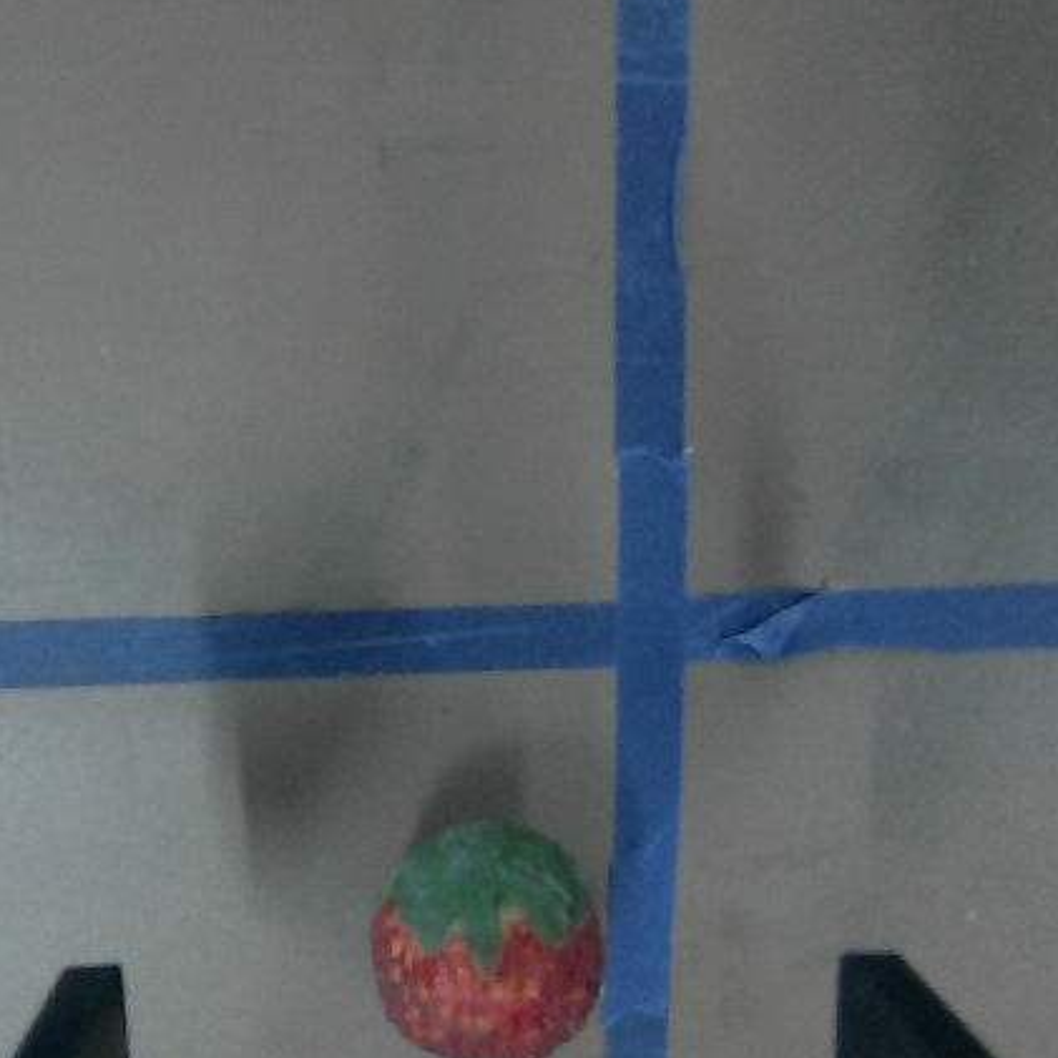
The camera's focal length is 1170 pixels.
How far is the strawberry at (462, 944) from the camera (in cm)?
15.4
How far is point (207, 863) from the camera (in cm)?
17.4
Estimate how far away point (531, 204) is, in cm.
15.7
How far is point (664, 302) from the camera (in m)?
0.160
